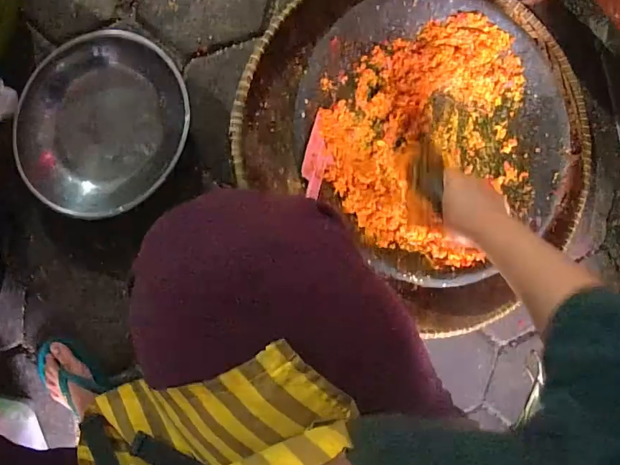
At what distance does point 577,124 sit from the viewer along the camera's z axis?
652mm

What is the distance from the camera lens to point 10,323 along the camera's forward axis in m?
0.574

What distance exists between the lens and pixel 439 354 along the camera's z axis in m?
0.681

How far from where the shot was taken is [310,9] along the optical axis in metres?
0.564

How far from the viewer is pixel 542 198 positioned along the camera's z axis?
588mm

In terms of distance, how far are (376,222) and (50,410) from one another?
593 millimetres

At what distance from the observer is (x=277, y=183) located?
0.584 m

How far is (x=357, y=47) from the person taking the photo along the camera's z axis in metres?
0.525

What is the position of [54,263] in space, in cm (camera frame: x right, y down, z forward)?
(-37.4, 3.8, 56.5)

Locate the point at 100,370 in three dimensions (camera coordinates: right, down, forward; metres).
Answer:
(-0.310, 0.197, 0.573)

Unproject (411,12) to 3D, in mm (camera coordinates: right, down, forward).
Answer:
(131, -295, 523)

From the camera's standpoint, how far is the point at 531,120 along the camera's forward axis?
583 millimetres

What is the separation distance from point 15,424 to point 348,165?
596mm

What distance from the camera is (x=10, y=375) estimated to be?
584 millimetres
